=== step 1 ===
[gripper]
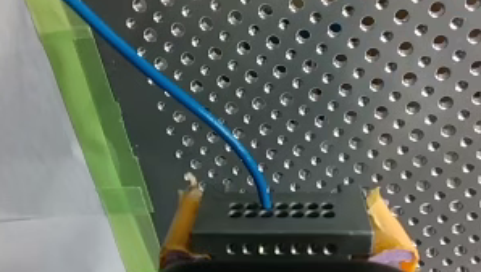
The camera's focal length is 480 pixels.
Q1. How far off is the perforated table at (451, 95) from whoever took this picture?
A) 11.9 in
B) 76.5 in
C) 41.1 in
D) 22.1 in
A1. A

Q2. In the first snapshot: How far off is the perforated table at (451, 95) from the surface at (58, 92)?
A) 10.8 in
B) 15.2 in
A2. A

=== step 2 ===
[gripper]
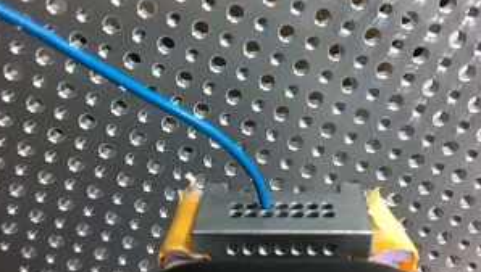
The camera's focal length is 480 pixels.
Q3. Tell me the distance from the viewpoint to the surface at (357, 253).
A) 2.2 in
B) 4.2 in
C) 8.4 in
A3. B

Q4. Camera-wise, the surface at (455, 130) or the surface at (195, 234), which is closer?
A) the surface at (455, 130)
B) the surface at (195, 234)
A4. B

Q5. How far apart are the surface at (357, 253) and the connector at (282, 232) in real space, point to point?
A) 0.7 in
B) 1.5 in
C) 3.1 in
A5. A

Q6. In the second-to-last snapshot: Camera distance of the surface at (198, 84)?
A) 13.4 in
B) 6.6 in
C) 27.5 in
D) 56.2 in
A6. A

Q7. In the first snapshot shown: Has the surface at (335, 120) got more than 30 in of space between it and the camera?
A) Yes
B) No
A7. B

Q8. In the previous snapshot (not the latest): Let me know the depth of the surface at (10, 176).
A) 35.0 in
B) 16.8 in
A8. B

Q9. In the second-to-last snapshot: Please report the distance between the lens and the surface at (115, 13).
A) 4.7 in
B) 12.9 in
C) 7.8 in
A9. B

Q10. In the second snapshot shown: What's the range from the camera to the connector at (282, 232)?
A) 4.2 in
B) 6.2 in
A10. A

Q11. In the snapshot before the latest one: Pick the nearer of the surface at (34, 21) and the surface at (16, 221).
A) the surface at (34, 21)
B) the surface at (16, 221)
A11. A

